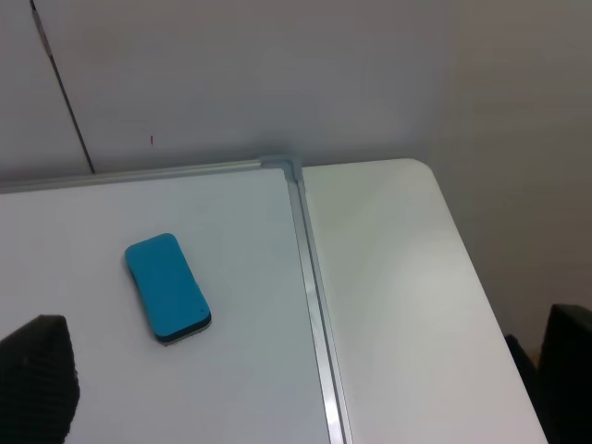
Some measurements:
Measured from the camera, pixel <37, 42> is 553 mm away.
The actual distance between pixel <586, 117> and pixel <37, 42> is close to 661 mm.
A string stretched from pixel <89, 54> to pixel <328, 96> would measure 256 mm.
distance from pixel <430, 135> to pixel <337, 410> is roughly 374 mm
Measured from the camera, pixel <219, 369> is 517 mm away.
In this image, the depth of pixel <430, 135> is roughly 706 mm.
